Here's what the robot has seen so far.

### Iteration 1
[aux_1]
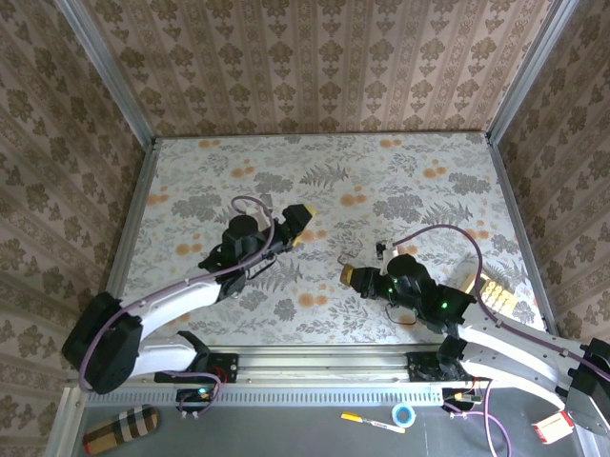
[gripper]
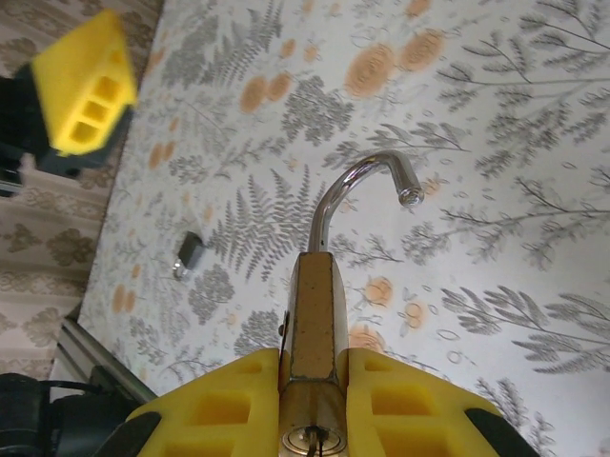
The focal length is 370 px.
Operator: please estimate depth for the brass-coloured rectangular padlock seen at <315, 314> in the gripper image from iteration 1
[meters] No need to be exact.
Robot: 0.08 m
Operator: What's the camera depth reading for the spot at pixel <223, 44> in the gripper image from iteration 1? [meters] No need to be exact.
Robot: 0.45 m

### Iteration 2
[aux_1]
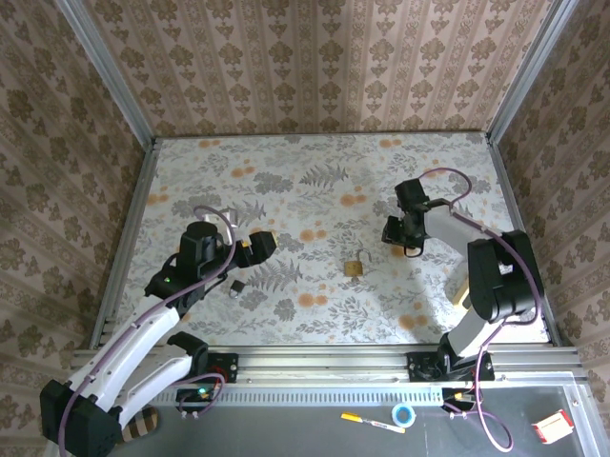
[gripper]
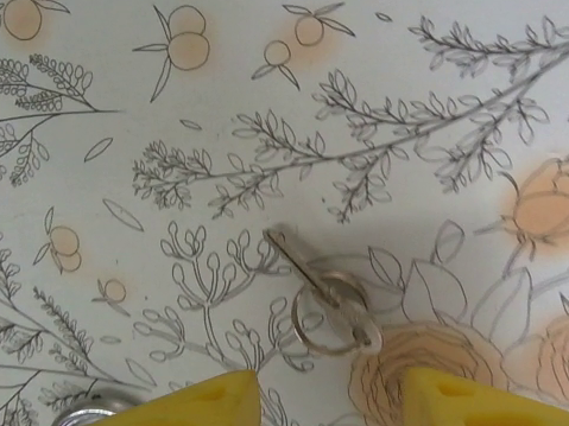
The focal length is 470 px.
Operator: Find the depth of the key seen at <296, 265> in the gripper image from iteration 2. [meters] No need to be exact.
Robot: 0.12 m
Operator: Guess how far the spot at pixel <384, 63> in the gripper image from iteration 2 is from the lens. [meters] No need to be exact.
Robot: 0.10 m
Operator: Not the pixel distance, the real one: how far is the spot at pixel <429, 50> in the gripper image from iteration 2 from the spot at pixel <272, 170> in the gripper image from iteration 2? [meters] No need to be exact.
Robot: 0.05 m
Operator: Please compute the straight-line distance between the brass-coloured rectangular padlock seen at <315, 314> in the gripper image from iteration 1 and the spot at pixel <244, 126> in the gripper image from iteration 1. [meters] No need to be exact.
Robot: 0.32 m
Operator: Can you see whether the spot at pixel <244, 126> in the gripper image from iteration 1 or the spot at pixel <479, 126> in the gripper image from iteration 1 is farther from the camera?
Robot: the spot at pixel <244, 126> in the gripper image from iteration 1
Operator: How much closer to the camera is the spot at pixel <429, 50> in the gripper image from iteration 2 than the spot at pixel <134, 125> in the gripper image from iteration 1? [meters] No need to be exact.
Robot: 0.52 m
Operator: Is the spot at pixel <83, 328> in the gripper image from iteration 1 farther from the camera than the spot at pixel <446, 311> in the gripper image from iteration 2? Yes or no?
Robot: yes
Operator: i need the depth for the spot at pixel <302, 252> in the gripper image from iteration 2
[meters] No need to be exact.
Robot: 0.12 m
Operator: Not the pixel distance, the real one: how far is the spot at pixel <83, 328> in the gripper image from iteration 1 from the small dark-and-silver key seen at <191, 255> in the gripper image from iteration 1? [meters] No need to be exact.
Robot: 0.34 m
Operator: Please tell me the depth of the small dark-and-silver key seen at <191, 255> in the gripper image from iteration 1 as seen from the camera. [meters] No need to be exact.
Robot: 0.37 m
